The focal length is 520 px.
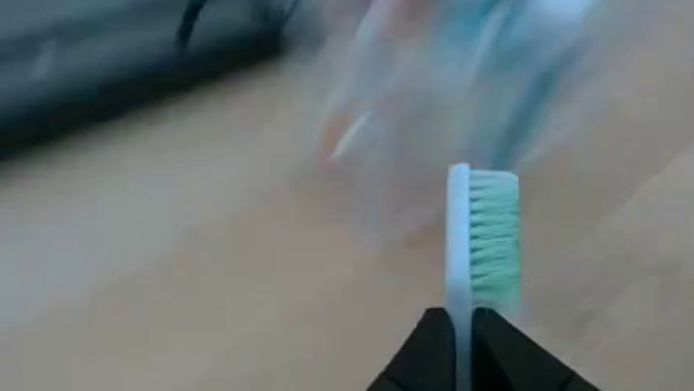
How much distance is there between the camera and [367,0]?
1.006 feet

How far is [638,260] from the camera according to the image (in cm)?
22.3

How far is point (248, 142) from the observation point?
0.789 feet

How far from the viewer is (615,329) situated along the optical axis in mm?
202

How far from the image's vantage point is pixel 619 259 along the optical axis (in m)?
0.22

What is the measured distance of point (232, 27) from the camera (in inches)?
10.45

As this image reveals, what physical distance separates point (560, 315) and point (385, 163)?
0.10 meters

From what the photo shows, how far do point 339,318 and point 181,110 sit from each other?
122 millimetres

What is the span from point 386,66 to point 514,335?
213mm

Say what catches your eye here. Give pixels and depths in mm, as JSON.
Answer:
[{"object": "green-and-white toothbrush", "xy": [479, 232], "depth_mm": 109}]

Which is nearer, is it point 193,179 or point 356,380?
point 356,380

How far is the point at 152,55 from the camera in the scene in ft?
0.82

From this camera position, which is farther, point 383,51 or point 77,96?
point 383,51

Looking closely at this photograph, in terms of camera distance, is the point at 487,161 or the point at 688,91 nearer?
the point at 487,161

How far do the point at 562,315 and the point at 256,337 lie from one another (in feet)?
0.41

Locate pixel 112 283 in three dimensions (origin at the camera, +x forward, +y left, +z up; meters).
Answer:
(0.196, 0.084, -0.032)

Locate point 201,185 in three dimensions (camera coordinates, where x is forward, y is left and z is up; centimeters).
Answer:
(22.4, 5.9, 0.3)

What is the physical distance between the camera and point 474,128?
0.26 metres
